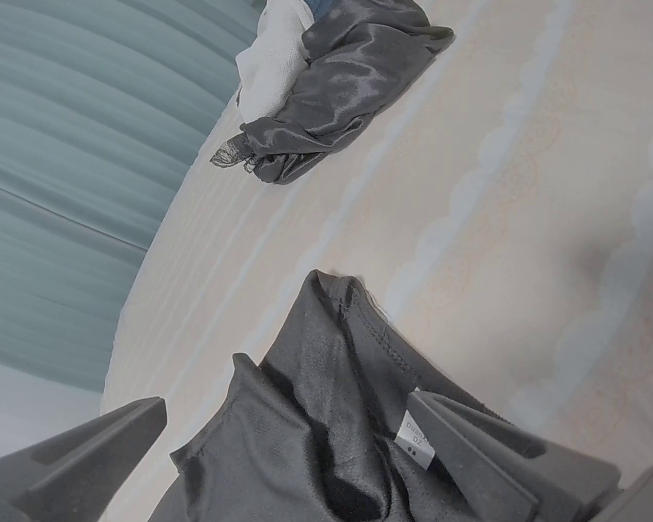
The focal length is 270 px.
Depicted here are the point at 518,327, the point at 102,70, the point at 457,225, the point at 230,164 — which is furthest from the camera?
the point at 102,70

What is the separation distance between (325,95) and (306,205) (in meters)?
0.094

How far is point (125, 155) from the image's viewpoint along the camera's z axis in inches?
43.65

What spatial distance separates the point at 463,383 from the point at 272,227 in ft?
0.672

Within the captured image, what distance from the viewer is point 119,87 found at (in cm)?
93.2

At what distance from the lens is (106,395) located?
74.3cm

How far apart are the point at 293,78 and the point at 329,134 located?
3.68 inches

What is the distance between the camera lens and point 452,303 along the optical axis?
112mm

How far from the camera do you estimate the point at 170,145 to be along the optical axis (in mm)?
1209

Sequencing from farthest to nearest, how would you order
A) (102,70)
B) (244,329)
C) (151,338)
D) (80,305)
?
(80,305) > (102,70) > (151,338) > (244,329)

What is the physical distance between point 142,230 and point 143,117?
2.160 feet

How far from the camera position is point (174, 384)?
0.287 metres

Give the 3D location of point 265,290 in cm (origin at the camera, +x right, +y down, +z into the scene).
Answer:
(-5.1, 2.5, 21.8)

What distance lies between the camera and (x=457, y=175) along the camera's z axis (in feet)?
0.432

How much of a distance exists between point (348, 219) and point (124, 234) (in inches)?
64.89

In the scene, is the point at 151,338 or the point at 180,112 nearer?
the point at 151,338

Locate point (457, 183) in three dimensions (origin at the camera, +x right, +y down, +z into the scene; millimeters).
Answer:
(68, -40, 130)

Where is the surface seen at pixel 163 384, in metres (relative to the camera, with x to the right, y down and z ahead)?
(-0.232, 0.182, 0.317)

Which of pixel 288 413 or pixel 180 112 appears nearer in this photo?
pixel 288 413

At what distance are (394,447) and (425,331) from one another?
0.052 m

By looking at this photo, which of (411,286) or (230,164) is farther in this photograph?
(230,164)

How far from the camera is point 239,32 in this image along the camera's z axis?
1.085 meters

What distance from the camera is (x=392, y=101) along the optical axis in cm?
19.0
